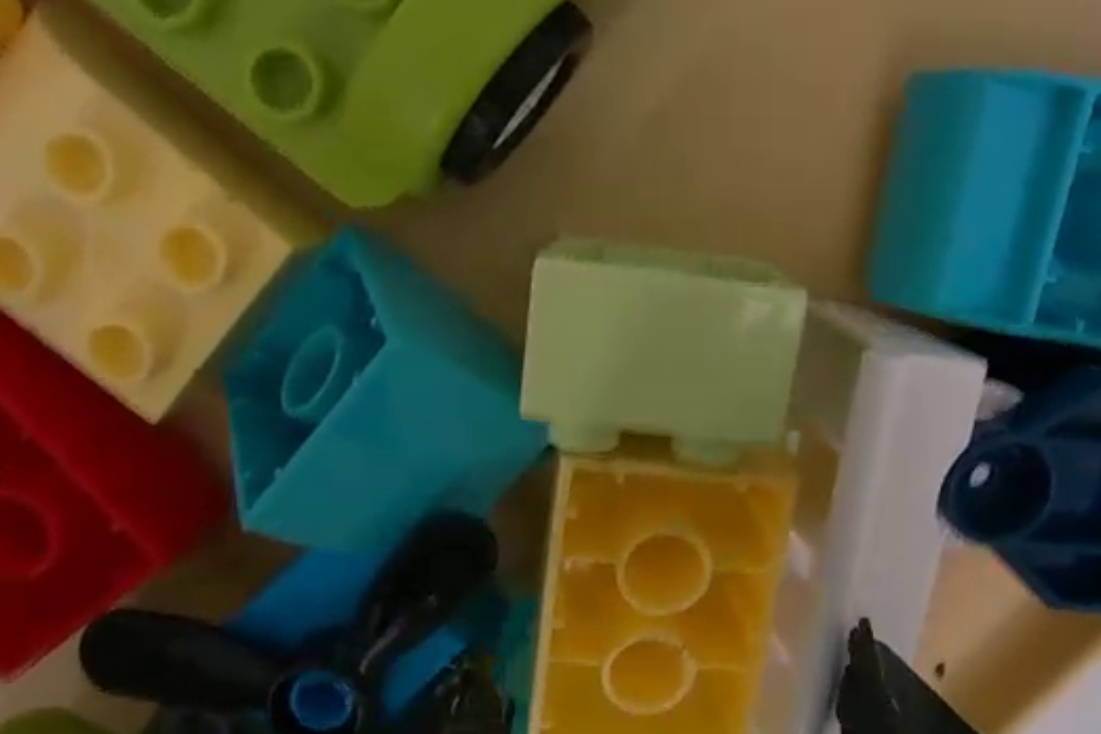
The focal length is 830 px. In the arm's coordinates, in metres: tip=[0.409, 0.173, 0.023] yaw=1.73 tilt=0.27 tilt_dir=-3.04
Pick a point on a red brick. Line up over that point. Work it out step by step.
Red brick: pixel (47, 492)
Spot straight below the gripper: (657, 647)
Offset right in the picture ≈ -0.083 m
Offset up in the picture ≈ 0.017 m
Picture right, in the arm's axes = (cos(yaw), sin(yaw)) = (cos(1.73), sin(1.73)) = (-0.159, 0.987)
Picture up, in the arm's axes = (-sin(yaw), cos(yaw)) = (-0.987, -0.159)
Move = offset right * picture right + offset up * picture up = -0.083 * (-0.159, 0.987) + 0.017 * (-0.987, -0.159) = (-0.004, -0.085) m
Target = tip + move = (0.409, 0.173) + (-0.004, -0.085) = (0.405, 0.088) m
Distance to move = sqrt((-0.004)^2 + (-0.085)^2) = 0.085 m
Lined up before moving (within 0.02 m)? 0.085 >= 0.02, so no
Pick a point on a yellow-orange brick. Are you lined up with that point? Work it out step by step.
Yellow-orange brick: pixel (652, 671)
Spot straight below the gripper: (657, 647)
Offset right in the picture ≈ -0.001 m
Offset up in the picture ≈ -0.005 m
Picture right, in the arm's axes = (cos(yaw), sin(yaw)) = (cos(1.73), sin(1.73)) = (-0.159, 0.987)
Picture up, in the arm's axes = (-sin(yaw), cos(yaw)) = (-0.987, -0.159)
Move = offset right * picture right + offset up * picture up = -0.001 * (-0.159, 0.987) + (-0.005) * (-0.987, -0.159) = (0.005, 0.000) m
Target = tip + move = (0.409, 0.173) + (0.005, 0.000) = (0.414, 0.173) m
Distance to move = sqrt(0.005^2 + 0.000^2) = 0.005 m
Lined up (within 0.02 m)? 0.005 < 0.02, so yes
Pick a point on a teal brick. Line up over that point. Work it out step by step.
Teal brick: pixel (1099, 216)
Spot straight below the gripper: (657, 647)
Offset right in the picture ≈ 0.060 m
Offset up in the picture ≈ 0.054 m
Picture right, in the arm's axes = (cos(yaw), sin(yaw)) = (cos(1.73), sin(1.73)) = (-0.159, 0.987)
Picture up, in the arm's axes = (-sin(yaw), cos(yaw)) = (-0.987, -0.159)
Move = offset right * picture right + offset up * picture up = 0.060 * (-0.159, 0.987) + 0.054 * (-0.987, -0.159) = (-0.063, 0.051) m
Target = tip + move = (0.409, 0.173) + (-0.063, 0.051) = (0.346, 0.224) m
Distance to move = sqrt((-0.063)^2 + 0.051^2) = 0.081 m
Lined up before moving (within 0.02 m)? 0.081 >= 0.02, so no
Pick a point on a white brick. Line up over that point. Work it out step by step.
White brick: pixel (912, 492)
Spot straight below the gripper: (657, 647)
Offset right in the picture ≈ 0.030 m
Offset up in the picture ≈ 0.022 m
Picture right, in the arm's axes = (cos(yaw), sin(yaw)) = (cos(1.73), sin(1.73)) = (-0.159, 0.987)
Picture up, in the arm's axes = (-sin(yaw), cos(yaw)) = (-0.987, -0.159)
Move = offset right * picture right + offset up * picture up = 0.030 * (-0.159, 0.987) + 0.022 * (-0.987, -0.159) = (-0.026, 0.026) m
Target = tip + move = (0.409, 0.173) + (-0.026, 0.026) = (0.383, 0.199) m
Distance to move = sqrt((-0.026)^2 + 0.026^2) = 0.037 m
Lined up before moving (within 0.02 m)? 0.037 >= 0.02, so no
